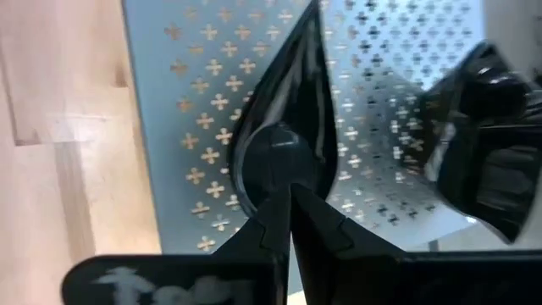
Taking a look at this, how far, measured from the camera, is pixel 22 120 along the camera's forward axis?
8.77 inches

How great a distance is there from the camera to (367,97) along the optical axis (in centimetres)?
16.1

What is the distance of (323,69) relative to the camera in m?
0.145

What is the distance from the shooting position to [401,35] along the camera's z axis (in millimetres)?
168

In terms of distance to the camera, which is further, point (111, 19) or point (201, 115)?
point (111, 19)

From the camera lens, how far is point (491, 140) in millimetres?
157

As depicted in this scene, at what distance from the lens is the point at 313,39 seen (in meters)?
0.144

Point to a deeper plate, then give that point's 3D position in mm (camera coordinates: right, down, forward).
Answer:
[483, 145], at (123, -4, 157)

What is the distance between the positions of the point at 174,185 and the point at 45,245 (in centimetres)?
19.4

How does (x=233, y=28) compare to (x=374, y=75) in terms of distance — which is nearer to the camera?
(x=233, y=28)

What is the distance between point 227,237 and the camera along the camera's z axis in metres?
0.132

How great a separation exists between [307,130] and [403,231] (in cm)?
9.5

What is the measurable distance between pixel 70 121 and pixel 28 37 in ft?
0.237

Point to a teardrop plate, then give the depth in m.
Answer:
[279,145], 0.134 m

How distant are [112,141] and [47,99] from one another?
59 mm

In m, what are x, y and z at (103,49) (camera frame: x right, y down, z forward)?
(-0.146, -0.090, 0.242)

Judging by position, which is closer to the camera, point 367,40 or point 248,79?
point 248,79

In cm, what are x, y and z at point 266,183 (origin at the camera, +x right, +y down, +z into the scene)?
(-0.1, 1.5, 13.1)

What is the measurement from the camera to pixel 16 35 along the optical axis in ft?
0.721
